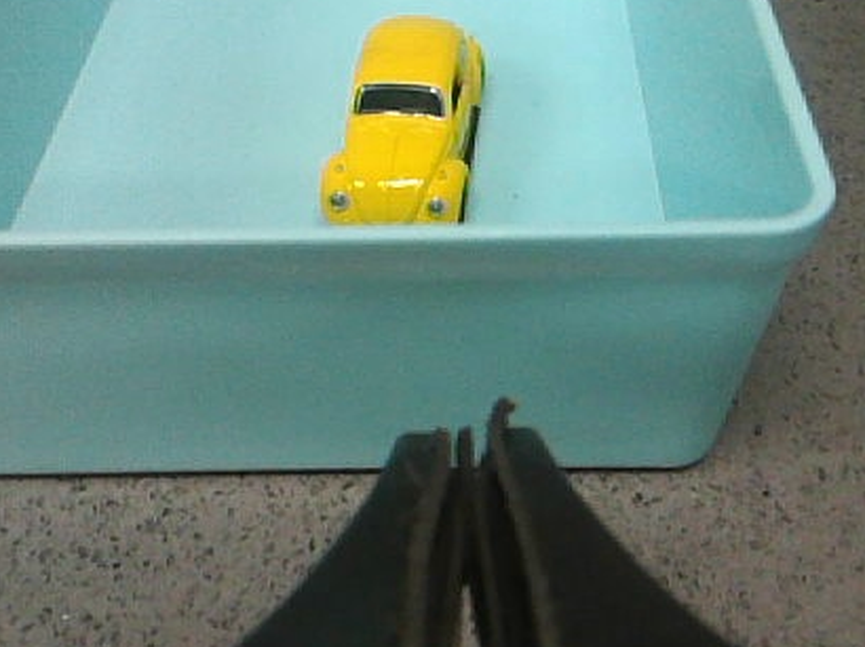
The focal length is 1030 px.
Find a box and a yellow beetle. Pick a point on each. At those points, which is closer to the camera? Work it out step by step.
Box: at (68, 85), depth ~ 38.9 cm
Yellow beetle: at (401, 167), depth ~ 32.3 cm
Comparison: 32.3 < 38.9
Closer to the camera: yellow beetle
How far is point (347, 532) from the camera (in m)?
0.094
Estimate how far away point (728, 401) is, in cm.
25.3
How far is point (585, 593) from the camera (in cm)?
8.1
